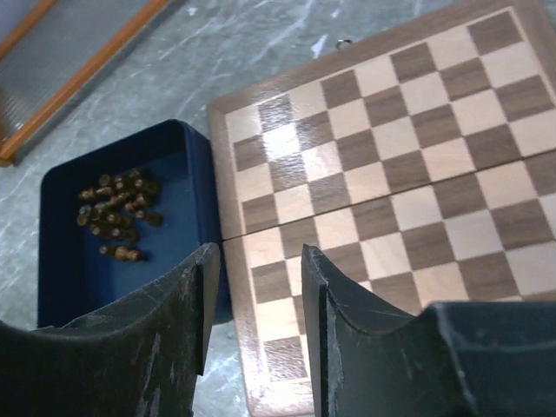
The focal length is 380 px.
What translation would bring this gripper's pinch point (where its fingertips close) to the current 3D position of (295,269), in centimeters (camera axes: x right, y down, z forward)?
(2.1, 3.1, 15.3)

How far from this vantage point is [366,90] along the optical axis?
316 mm

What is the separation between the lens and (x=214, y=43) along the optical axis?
42.3 cm

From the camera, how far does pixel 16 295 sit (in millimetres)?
444

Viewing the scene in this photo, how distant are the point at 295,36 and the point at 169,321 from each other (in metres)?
0.366

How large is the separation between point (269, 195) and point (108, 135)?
0.806 feet

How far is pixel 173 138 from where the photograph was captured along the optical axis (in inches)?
14.73

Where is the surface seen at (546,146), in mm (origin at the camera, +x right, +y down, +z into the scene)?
(184, -43, 258)

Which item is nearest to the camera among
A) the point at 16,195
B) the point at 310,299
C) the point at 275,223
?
the point at 310,299

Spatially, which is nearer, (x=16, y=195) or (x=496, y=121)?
(x=496, y=121)

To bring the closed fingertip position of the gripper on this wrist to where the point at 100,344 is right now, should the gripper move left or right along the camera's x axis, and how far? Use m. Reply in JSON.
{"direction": "left", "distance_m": 0.016}

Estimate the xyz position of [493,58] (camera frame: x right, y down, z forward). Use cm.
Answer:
(16.3, -11.4, 28.5)

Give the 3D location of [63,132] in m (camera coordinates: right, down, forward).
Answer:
(-0.277, -0.098, 0.481)

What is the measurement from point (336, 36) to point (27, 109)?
1.420 ft

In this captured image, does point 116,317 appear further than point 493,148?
No

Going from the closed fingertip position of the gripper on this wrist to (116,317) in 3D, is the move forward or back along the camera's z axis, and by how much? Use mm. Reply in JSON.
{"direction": "back", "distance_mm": 72}

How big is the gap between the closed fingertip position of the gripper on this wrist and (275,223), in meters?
0.168

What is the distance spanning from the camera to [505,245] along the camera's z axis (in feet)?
0.833

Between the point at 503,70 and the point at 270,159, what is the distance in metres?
0.192

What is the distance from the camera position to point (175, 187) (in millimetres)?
392

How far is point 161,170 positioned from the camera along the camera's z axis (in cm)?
40.4

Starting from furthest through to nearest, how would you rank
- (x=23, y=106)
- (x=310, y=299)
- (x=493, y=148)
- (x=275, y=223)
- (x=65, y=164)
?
(x=23, y=106)
(x=65, y=164)
(x=275, y=223)
(x=493, y=148)
(x=310, y=299)

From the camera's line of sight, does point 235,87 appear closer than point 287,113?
No

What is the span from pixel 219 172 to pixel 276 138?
62 millimetres

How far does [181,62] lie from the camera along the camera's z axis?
0.435 m

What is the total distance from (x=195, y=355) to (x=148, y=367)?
4.2 centimetres

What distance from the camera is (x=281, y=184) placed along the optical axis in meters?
0.324
